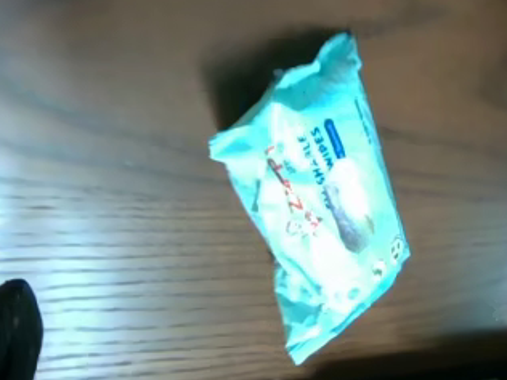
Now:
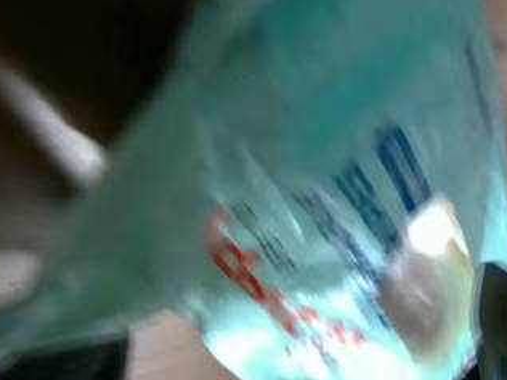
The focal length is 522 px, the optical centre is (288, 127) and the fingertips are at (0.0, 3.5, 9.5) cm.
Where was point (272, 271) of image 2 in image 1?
[286, 172]
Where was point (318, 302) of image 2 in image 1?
[302, 190]
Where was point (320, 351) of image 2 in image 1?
[301, 232]
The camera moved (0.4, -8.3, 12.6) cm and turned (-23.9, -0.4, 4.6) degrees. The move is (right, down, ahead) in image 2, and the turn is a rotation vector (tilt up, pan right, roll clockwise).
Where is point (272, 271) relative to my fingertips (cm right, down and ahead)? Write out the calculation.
Same point in image 1: (286, 172)
Lens distortion: small
With the camera's turn undone = (286, 172) rotated by (23.9, 0.4, -4.6) degrees = (284, -52)
Disparity in y = -52 − 271 = -323 px
Pixels from centre = -52 − 127 = -179 px
Depth = (focal length × move down − pixels from centre × move ahead) / disparity = (522 × (-8.3) − (-179) × 12.6) / (-323) = (-4332.6 − (-2255.4)) / (-323) = -2077.2 / (-323) = 6.4 cm
Right of the camera = (x − centre x) × depth / focal length = (272 − 288) × 6.4 / 522 = -0.2 cm
Down from the camera = (y − centre y) × depth / focal length = (271 − 127) × 6.4 / 522 = 1.8 cm
Offset = (right, down, depth) − fingertips = (-0.2, 1.8, 6.4) − (0.0, 3.5, 9.5) = (-0.2, -1.7, -3.1) cm
Would the fingertips close on that exact spot? no
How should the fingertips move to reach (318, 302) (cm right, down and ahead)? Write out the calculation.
Same point in image 1: (302, 190)
Lens distortion: small
With the camera's turn undone = (302, 190) rotated by (23.9, 0.4, -4.6) degrees = (302, -34)
Disparity in y = -34 − 302 = -336 px
Pixels from centre = -34 − 127 = -161 px
Depth = (focal length × move down − pixels from centre × move ahead) / disparity = (522 × (-8.3) − (-161) × 12.6) / (-336) = (-4332.6 − (-2028.6)) / (-336) = -2304 / (-336) = 6.9 cm
Right of the camera = (x − centre x) × depth / focal length = (318 − 288) × 6.9 / 522 = 0.4 cm
Down from the camera = (y − centre y) × depth / focal length = (302 − 127) × 6.9 / 522 = 2.3 cm
Offset = (right, down, depth) − fingertips = (0.4, 2.3, 6.9) − (0.0, 3.5, 9.5) = (0.4, -1.2, -2.6) cm
Would the fingertips close on that exact spot? no
